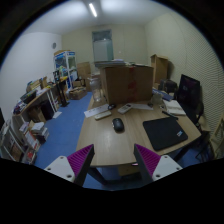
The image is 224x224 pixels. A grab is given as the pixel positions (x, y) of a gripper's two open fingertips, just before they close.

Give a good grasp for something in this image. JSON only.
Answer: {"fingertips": [[111, 126], [124, 124]]}

